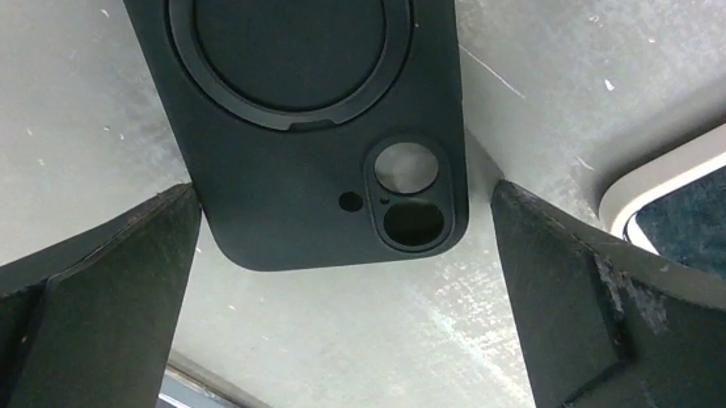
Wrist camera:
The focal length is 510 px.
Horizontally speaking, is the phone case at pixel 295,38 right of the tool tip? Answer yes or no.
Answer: no
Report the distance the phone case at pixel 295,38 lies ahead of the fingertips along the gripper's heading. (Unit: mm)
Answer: 10mm from the fingertips.
